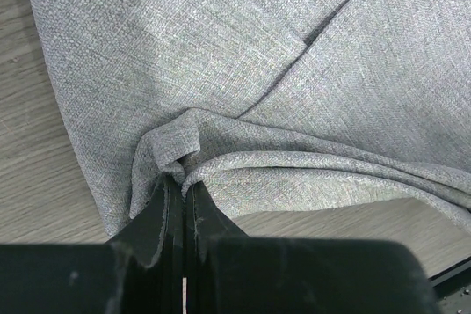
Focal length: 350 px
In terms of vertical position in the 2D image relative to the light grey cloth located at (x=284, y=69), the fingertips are further down.
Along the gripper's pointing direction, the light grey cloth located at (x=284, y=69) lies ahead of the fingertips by 39 millimetres.
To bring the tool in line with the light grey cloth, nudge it right.
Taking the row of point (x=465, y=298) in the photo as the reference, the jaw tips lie above it.
